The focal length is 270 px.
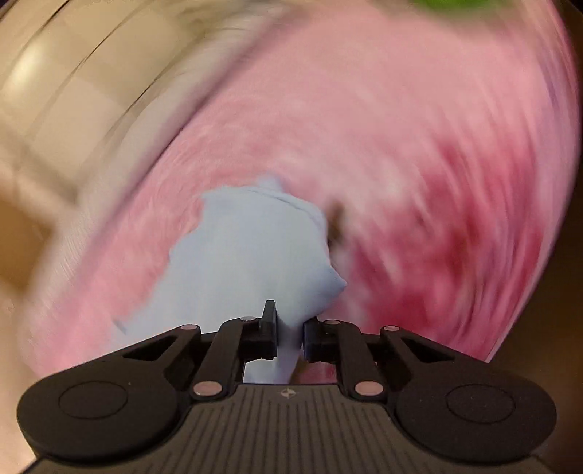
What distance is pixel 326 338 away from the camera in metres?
0.10

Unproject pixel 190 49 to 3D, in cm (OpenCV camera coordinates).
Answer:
(-79.9, -160.5, 165.7)

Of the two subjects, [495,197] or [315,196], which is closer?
[495,197]

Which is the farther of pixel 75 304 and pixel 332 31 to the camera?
pixel 75 304

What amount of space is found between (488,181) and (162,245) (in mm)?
477

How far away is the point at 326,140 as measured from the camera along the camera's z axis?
11.14 inches

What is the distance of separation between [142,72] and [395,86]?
214.7 centimetres

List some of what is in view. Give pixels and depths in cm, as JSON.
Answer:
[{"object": "blanket", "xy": [401, 128], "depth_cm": 21.7}]

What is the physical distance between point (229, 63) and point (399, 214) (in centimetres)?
93.1

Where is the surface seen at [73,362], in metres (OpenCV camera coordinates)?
(-0.628, 0.328, 0.553)

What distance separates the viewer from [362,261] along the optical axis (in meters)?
0.18

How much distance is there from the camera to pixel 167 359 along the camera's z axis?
67 millimetres

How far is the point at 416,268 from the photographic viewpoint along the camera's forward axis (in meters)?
0.15

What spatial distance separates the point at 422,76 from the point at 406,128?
0.10m

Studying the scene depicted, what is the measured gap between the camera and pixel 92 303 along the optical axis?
615 millimetres

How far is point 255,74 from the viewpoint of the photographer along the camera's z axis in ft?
2.17

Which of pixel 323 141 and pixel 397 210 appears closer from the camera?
pixel 397 210

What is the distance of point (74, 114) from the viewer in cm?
138.5
